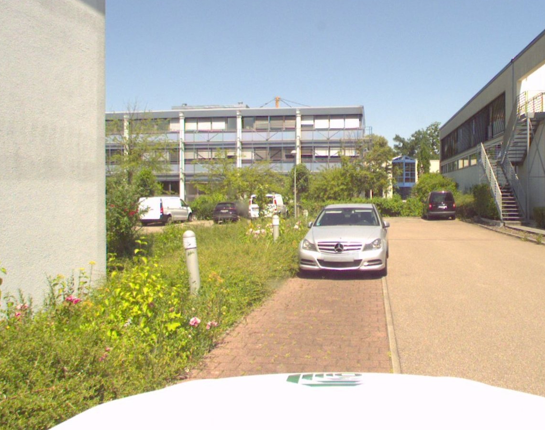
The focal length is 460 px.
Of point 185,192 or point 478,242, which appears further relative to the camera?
point 185,192

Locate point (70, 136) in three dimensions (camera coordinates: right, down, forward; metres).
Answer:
(-4.04, -1.59, 9.85)

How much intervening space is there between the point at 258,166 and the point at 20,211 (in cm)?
3126

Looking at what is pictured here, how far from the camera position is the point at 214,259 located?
27.0 feet

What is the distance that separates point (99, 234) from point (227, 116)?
1481 inches

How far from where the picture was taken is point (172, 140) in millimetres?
48650

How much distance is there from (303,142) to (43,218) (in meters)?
37.9

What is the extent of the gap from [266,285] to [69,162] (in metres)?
5.16

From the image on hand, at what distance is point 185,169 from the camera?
4842 cm

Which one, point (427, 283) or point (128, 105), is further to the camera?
point (128, 105)

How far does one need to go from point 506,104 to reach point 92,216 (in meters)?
25.7

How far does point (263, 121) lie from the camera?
4974 cm

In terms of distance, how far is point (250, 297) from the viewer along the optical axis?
6.86 m

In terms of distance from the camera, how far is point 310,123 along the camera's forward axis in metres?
45.5

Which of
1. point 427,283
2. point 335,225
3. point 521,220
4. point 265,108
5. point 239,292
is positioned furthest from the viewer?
point 265,108

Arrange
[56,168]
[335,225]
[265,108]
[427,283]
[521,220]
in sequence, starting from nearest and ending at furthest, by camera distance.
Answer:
[427,283]
[56,168]
[335,225]
[521,220]
[265,108]

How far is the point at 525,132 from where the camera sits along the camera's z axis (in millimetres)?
24006

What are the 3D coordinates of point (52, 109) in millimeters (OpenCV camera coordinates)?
(-4169, -2031, 9366)

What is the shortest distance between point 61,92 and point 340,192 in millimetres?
26514

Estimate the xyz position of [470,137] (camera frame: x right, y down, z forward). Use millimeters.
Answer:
(17485, -6655, 38903)

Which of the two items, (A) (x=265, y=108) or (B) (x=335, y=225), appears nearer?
(B) (x=335, y=225)

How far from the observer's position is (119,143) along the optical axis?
1578 inches

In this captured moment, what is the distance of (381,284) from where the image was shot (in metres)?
8.13
